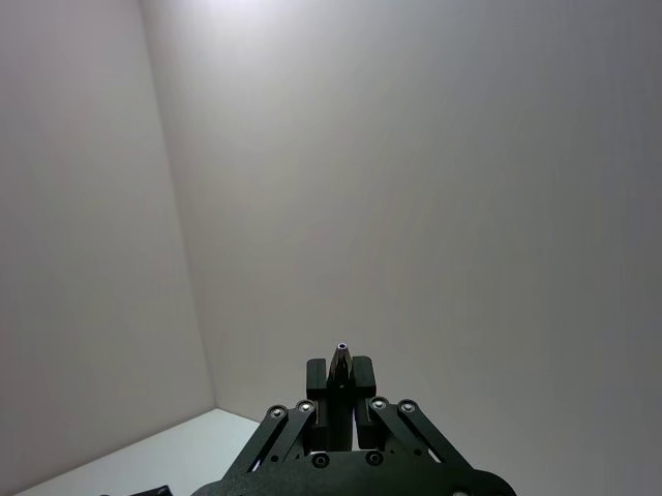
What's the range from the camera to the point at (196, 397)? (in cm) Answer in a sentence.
The point at (196, 397) appears at a camera distance of 91.8 centimeters.

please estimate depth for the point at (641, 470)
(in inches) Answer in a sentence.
The point at (641, 470) sits 14.6 inches from the camera.

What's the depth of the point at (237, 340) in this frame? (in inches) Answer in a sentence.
The point at (237, 340) lies at roughly 33.1 inches from the camera.

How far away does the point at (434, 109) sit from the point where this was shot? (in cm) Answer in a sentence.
From the lens, the point at (434, 109) is about 47.1 centimeters away.

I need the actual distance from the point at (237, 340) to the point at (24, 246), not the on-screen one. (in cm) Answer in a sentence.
The 3D distance between the point at (237, 340) and the point at (24, 246) comes to 41.6 centimeters.

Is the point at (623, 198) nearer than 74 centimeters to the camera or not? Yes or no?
Yes

